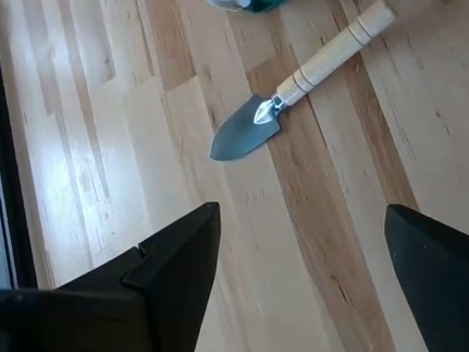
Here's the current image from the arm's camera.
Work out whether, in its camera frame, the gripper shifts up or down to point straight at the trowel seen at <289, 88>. Up.
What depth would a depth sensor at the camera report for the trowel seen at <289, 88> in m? 0.254 m.
